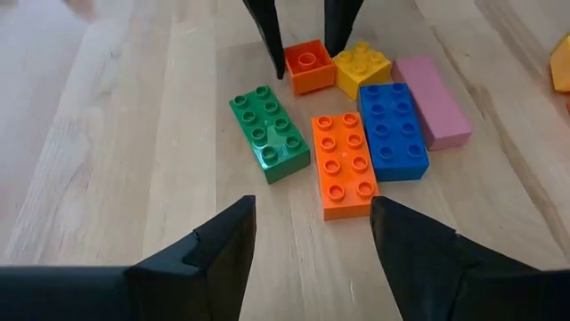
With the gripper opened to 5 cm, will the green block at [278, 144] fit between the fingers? Yes.
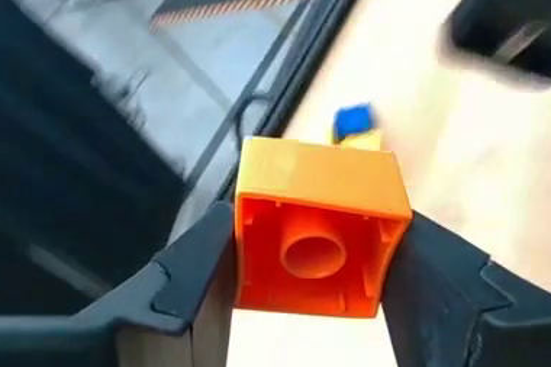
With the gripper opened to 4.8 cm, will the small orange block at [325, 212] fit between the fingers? Yes.
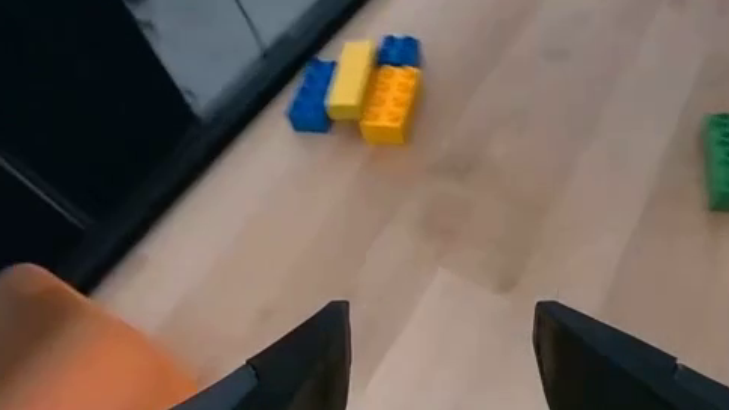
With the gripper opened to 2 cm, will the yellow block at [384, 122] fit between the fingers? No.
